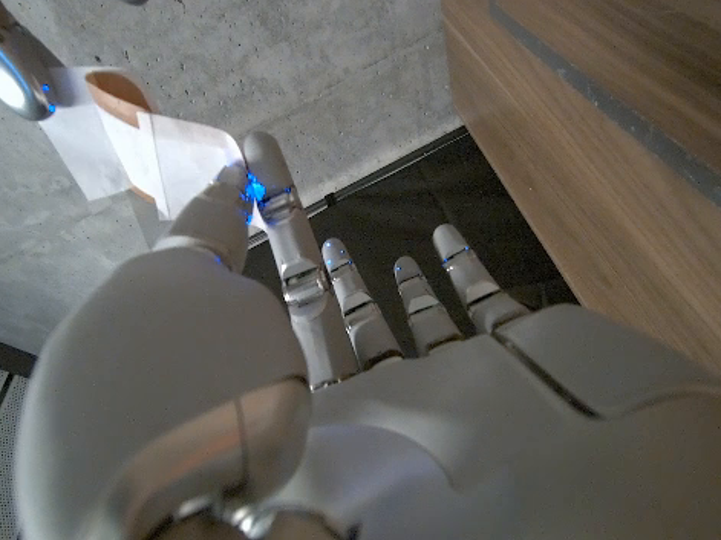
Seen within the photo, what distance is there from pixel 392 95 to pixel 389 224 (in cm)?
24.4

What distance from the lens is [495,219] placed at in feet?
2.098

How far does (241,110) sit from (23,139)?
427mm

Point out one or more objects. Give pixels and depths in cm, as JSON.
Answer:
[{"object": "bandage", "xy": [152, 155], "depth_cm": 12.8}]

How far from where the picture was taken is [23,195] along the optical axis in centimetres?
70.2

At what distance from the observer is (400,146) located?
2.645 ft

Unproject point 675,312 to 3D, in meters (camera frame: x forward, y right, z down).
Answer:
(0.298, 0.255, 0.033)

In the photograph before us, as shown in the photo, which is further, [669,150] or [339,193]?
[339,193]

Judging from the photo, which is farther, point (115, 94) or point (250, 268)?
point (250, 268)

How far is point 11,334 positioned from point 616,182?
1.522m

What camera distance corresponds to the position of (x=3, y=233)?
0.754m

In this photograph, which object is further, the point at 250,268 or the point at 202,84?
the point at 250,268

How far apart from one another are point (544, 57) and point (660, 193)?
0.580 ft

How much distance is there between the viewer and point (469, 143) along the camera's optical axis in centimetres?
75.5

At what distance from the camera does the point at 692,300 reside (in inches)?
10.86

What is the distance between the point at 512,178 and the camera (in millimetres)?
558

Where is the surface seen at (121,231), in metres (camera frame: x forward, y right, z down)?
(0.816, -0.603, -0.088)

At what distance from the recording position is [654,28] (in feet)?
0.771
